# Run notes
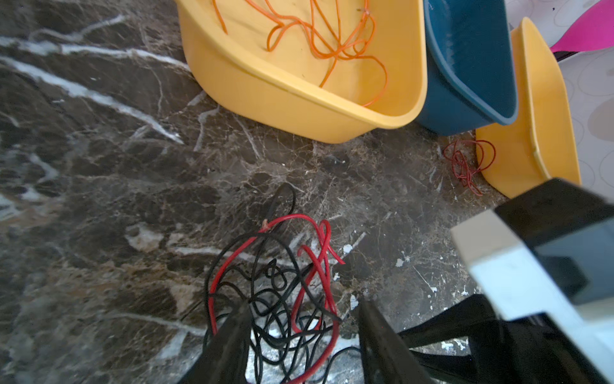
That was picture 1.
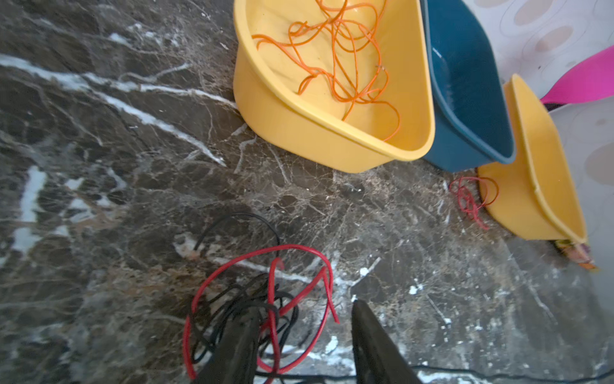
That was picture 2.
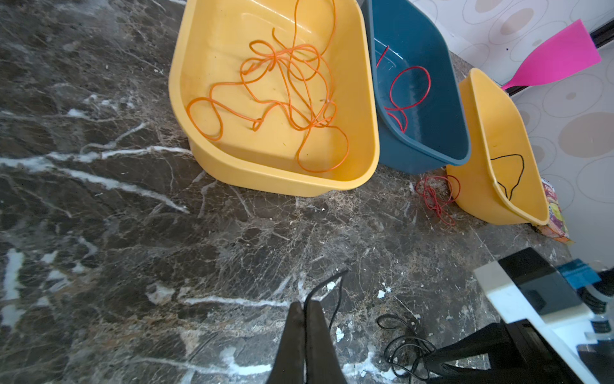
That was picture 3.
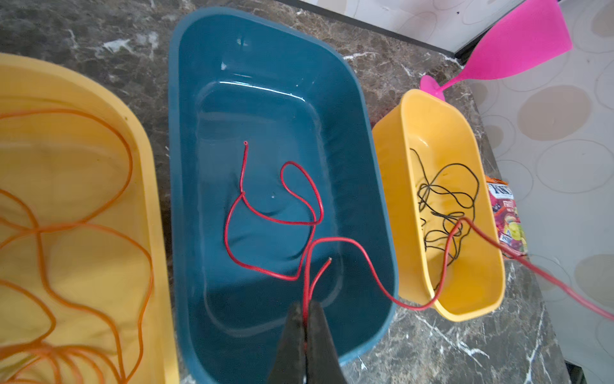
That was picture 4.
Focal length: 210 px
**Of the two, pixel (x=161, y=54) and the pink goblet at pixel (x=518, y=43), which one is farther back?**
the pink goblet at pixel (x=518, y=43)

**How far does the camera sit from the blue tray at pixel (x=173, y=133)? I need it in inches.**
~4.8in

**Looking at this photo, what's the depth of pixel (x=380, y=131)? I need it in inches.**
~10.7in

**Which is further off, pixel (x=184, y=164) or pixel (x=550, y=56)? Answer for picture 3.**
pixel (x=550, y=56)

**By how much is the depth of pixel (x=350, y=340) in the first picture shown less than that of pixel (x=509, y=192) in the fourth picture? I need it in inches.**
9.9in

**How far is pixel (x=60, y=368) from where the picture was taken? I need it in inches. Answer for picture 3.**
~4.7in

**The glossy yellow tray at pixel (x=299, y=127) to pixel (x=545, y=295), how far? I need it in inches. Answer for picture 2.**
~19.2in

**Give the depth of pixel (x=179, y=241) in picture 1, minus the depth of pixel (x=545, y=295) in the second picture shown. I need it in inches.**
-8.8in

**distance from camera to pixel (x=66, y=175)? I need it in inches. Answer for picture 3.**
~5.6in

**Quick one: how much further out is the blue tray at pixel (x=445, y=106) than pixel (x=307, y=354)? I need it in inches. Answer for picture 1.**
~2.3in

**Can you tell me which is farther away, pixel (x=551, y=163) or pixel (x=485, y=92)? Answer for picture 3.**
pixel (x=551, y=163)

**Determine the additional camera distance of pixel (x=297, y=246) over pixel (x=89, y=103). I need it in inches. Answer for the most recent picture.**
~3.8in

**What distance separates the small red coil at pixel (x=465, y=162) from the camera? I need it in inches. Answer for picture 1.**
~11.3in

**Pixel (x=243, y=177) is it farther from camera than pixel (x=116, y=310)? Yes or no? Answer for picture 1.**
yes

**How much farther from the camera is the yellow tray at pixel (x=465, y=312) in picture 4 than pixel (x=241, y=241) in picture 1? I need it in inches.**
3.2in

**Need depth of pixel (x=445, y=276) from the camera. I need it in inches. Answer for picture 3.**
~11.2in

